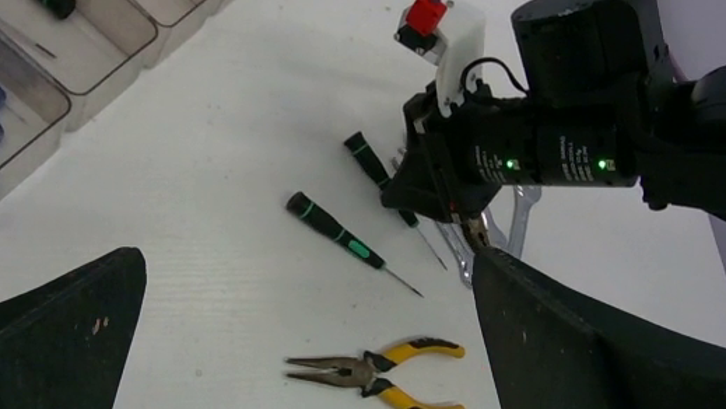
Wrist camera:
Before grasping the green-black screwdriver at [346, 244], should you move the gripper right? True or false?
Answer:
true
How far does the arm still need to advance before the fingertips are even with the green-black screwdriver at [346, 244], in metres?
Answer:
0.169m
